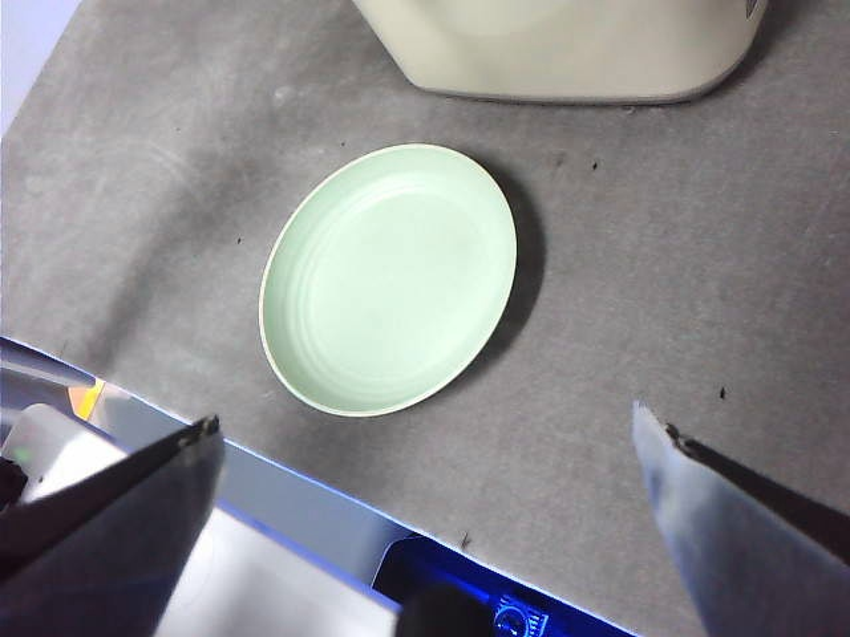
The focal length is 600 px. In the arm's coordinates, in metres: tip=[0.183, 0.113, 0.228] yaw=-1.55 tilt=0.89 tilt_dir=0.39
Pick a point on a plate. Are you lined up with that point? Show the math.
Plate: at (389, 280)
Where the gripper would land if lowered vertically: (598, 530)
Error right in the image ≈ -0.125 m
Error up in the image ≈ 0.169 m
Image right, in the arm's axes = (cos(yaw), sin(yaw)) = (cos(-1.55), sin(-1.55)) = (0.021, -1.000)
Image up, in the arm's axes = (-sin(yaw), cos(yaw)) = (1.000, 0.021)
Move = error right · image right + error up · image up = -0.125 · (0.021, -1.000) + 0.169 · (1.000, 0.021) = (0.166, 0.129) m
Target = tip + move = (0.183, 0.113) + (0.166, 0.129) = (0.349, 0.242) m
Length of the move = √(0.166² + 0.129²) = 0.210 m
Lined up (within 0.02 m)? 0.210 ≥ 0.02, so no
